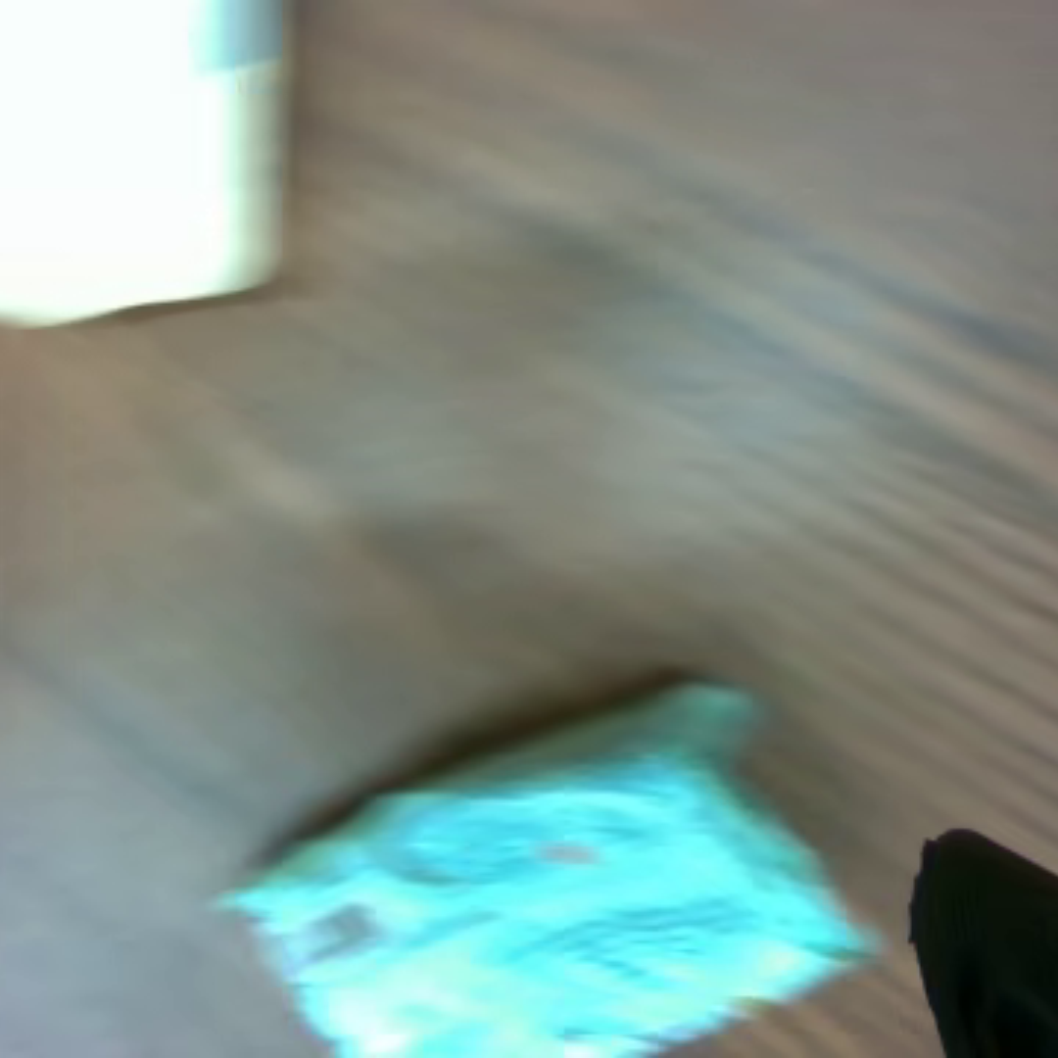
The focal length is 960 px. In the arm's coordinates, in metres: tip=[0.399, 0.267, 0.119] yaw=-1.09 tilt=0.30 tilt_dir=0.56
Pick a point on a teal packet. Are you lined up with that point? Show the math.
Teal packet: pixel (559, 906)
Going straight down, the gripper lands at: (479, 605)
Gap right in the image ~ 0.018 m
Gap up in the image ~ -0.061 m
Image right, in the arm's axes = (cos(yaw), sin(yaw)) = (cos(-1.09), sin(-1.09)) = (0.462, -0.887)
Image up, in the arm's axes = (-sin(yaw), cos(yaw)) = (0.887, 0.462)
Move = gap right * image right + gap up * image up = 0.018 * (0.462, -0.887) + (-0.061) * (0.887, 0.462) = (-0.046, -0.044) m
Target = tip + move = (0.399, 0.267) + (-0.046, -0.044) = (0.353, 0.223) m
Distance to move = sqrt((-0.046)**2 + (-0.044)**2) = 0.064 m
Lined up (within 0.02 m)? 0.064 >= 0.02, so no
